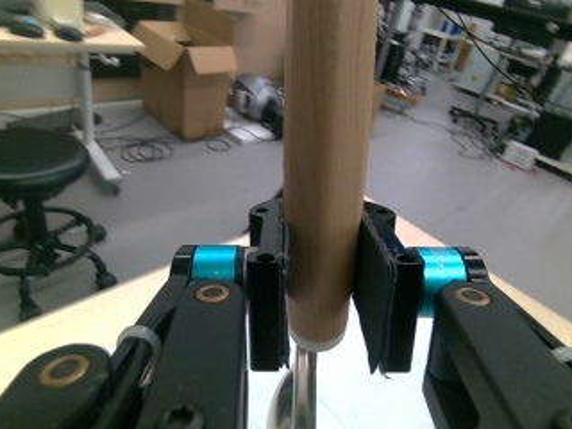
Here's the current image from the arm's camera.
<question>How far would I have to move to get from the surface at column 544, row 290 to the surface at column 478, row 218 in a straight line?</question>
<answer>The distance from the surface at column 544, row 290 to the surface at column 478, row 218 is 0.58 m.</answer>
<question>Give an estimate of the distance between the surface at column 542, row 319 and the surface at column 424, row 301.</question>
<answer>Measured in 3D, the distance from the surface at column 542, row 319 to the surface at column 424, row 301 is 0.64 m.</answer>
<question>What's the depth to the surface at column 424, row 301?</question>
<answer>The surface at column 424, row 301 is at a depth of 0.08 m.</answer>
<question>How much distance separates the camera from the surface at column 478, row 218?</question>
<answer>The camera sees the surface at column 478, row 218 at a depth of 2.28 m.</answer>
